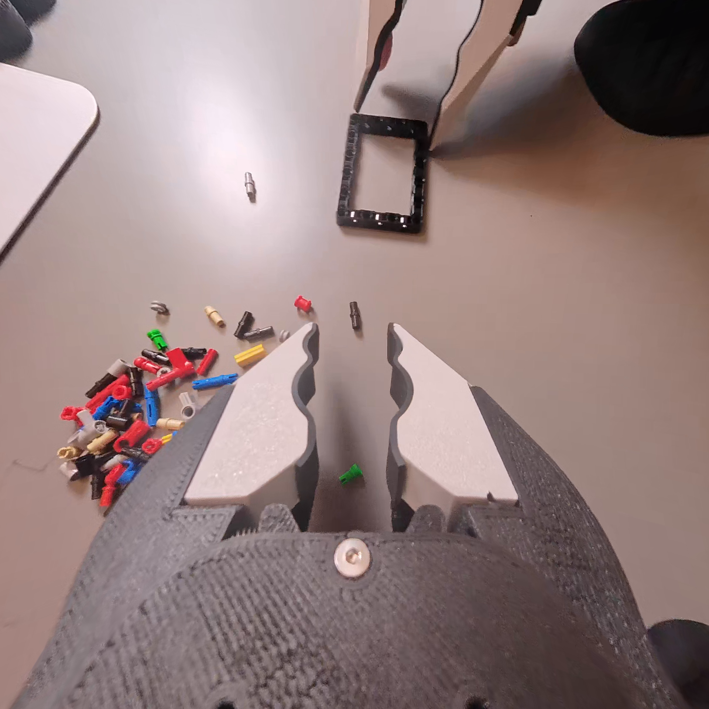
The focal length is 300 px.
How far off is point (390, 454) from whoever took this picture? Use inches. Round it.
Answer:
~3 in
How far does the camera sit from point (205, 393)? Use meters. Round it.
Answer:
~0.16 m
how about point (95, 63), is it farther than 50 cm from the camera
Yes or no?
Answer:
no
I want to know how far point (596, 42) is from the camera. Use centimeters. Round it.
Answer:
~23 cm
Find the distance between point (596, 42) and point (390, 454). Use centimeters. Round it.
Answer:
~36 cm
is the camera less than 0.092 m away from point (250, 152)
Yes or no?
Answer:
no
